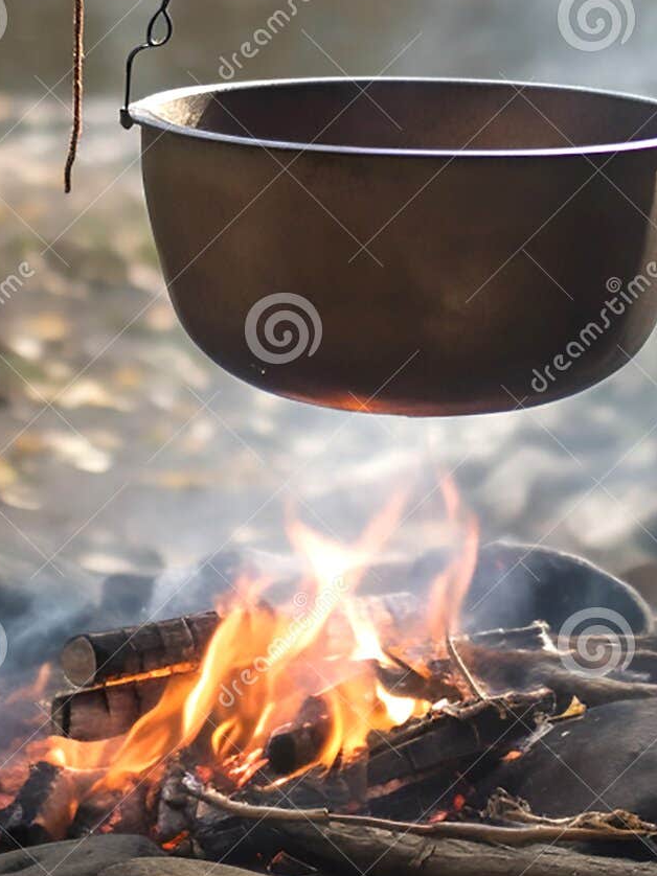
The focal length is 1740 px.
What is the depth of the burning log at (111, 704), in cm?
371.5
